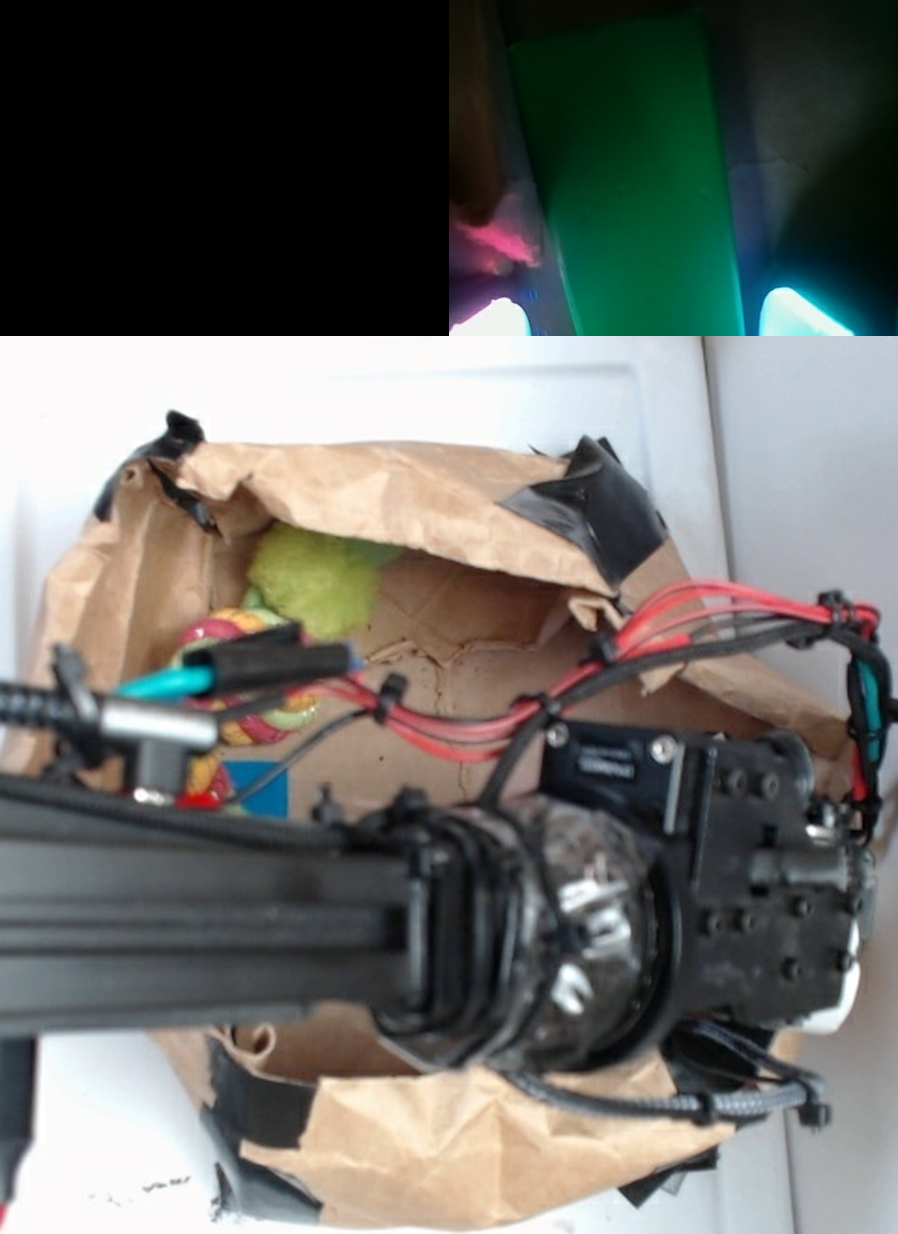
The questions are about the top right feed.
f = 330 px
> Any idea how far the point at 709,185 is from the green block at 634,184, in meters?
0.02
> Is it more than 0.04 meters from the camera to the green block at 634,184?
yes
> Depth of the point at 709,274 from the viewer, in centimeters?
8
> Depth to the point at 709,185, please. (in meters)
0.08
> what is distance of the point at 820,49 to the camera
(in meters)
0.09
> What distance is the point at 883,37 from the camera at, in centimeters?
9
